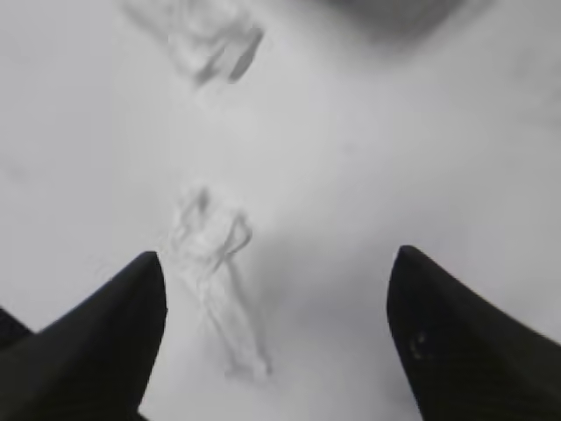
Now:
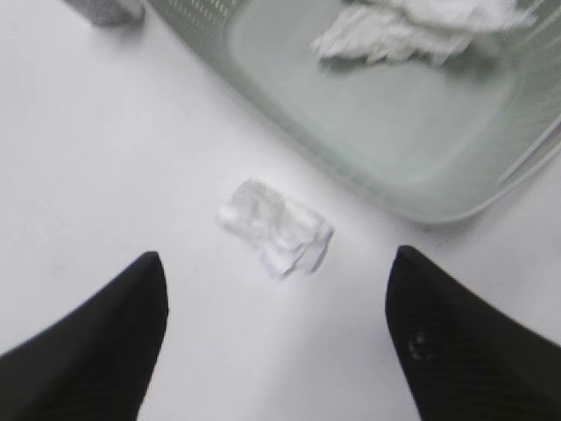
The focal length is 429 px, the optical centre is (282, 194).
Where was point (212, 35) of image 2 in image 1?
out of view
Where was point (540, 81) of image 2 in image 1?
out of view
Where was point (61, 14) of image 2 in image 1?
out of view
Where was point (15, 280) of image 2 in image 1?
out of view
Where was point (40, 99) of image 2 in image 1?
out of view
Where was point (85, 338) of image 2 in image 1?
on the gripper
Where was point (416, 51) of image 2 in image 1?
out of view
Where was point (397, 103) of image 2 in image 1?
out of view
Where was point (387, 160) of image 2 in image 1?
out of view
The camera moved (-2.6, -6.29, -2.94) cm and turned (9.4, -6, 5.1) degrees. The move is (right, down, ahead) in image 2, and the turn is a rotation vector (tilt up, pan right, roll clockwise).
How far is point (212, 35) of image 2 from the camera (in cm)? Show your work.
Match in image 1: out of view, so can't triangulate
Depth ≈ 30.8 cm
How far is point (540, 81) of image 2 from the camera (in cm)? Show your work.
Match in image 1: out of view, so can't triangulate
Depth ≈ 23.9 cm
